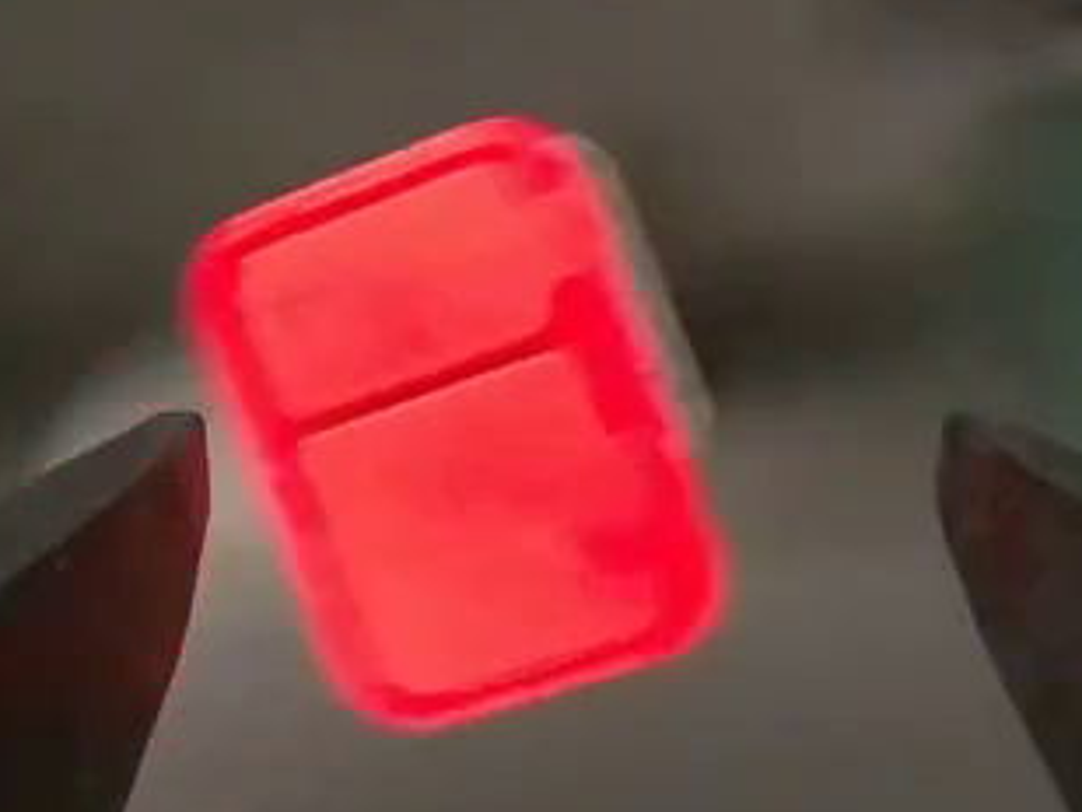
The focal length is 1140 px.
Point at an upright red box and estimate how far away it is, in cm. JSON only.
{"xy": [449, 425], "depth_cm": 13.1}
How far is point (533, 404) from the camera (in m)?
0.13
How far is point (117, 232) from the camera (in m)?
0.22
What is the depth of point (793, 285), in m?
0.20
